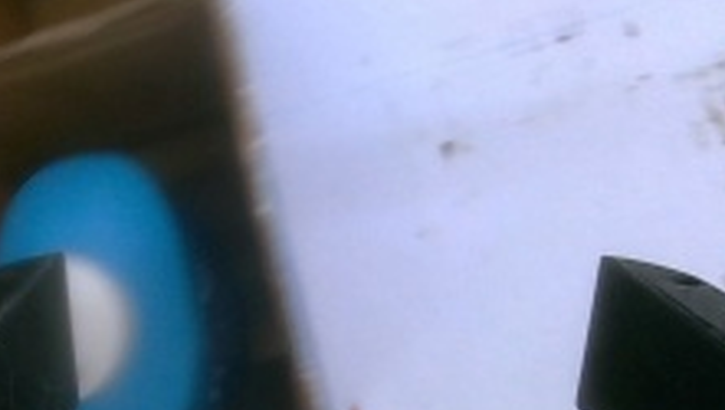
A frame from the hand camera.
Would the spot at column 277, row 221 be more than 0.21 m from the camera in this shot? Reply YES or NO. YES
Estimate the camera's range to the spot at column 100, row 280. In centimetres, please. About 16.7 cm from the camera.
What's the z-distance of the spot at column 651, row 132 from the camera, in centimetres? 36.0 cm.
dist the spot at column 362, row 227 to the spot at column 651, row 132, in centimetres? Roughly 14.2 cm in a straight line.
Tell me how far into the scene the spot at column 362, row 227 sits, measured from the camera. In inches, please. I'd estimate 13.6 in.
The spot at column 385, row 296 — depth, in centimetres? Its depth is about 34.2 cm.
